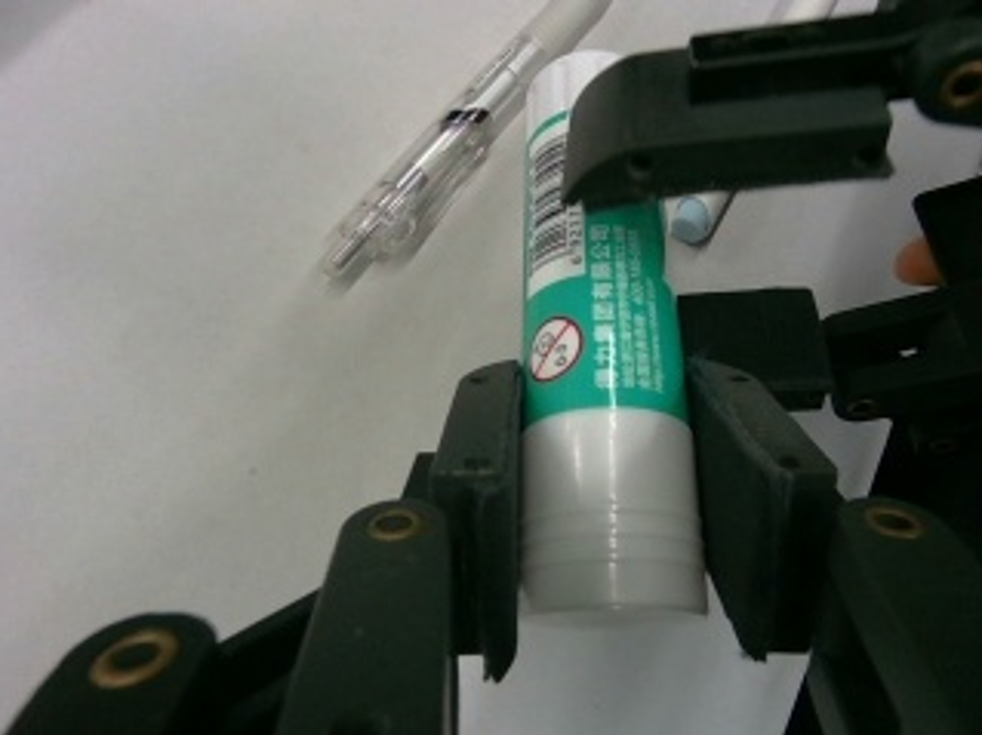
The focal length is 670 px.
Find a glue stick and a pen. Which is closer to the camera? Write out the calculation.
Glue stick: pixel (607, 524), depth ≈ 7.5 cm
Pen: pixel (386, 226), depth ≈ 18.7 cm
Comparison: 7.5 < 18.7
Closer: glue stick
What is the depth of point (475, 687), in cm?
15.4
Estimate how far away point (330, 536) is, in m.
0.159
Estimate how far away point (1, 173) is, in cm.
17.3
